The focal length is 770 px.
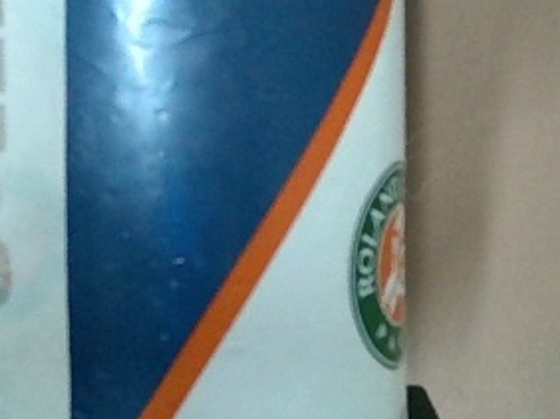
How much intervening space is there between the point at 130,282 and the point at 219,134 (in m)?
0.022

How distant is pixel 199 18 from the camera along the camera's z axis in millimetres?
91

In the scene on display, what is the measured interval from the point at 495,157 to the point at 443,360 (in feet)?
0.204

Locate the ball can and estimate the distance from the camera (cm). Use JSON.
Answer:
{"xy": [197, 141], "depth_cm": 9.3}

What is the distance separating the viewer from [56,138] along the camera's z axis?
0.311 ft

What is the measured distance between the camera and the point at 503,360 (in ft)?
0.745

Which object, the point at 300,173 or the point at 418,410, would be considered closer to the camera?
the point at 300,173

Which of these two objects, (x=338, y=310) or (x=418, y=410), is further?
(x=418, y=410)

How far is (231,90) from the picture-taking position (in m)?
0.093

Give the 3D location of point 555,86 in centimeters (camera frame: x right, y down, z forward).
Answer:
(7.1, -3.2, 20.1)

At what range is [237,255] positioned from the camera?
97 mm

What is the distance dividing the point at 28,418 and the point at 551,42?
0.157 metres

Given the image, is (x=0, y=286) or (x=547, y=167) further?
(x=547, y=167)

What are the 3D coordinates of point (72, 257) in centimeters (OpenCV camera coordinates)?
(-2.6, 0.6, 9.6)

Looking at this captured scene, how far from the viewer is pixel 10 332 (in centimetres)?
10.1

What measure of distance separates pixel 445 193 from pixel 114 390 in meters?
0.137

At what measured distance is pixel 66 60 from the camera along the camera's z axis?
9.3cm

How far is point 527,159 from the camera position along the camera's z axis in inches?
8.19
